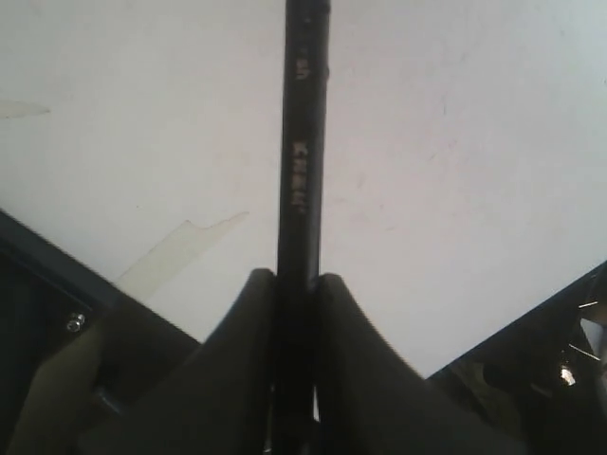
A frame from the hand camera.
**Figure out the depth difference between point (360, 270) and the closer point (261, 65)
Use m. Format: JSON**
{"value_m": 0.072}

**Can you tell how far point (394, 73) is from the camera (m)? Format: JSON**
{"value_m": 0.229}

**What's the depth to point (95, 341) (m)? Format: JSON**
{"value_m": 0.272}

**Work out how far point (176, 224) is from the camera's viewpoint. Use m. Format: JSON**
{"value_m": 0.249}

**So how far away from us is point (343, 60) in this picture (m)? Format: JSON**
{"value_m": 0.221}

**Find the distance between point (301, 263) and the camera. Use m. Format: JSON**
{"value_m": 0.102}

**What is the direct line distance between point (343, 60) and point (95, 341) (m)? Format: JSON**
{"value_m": 0.208}

